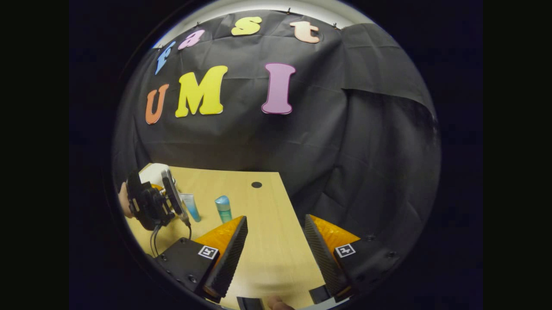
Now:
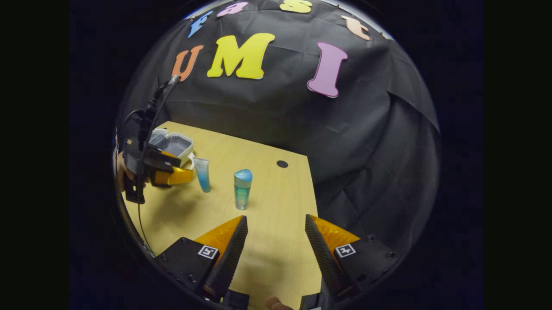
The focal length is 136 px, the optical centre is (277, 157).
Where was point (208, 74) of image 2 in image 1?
[176, 114]
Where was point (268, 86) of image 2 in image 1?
[228, 118]
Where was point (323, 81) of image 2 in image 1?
[275, 102]
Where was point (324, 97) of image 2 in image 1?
[280, 115]
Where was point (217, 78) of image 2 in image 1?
[184, 117]
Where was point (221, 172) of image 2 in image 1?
[206, 203]
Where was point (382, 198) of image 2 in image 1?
[362, 190]
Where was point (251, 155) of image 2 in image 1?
[228, 183]
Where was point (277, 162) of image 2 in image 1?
[252, 184]
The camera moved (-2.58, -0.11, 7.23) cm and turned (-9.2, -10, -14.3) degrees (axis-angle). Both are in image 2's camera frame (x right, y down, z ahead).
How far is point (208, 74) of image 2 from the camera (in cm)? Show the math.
Same point in image 1: (176, 114)
Lens distortion: too large to triangulate
Depth by eye ≈ 53.2 cm
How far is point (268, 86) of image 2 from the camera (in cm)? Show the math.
Same point in image 1: (228, 118)
Lens distortion: too large to triangulate
Depth by eye ≈ 54.3 cm
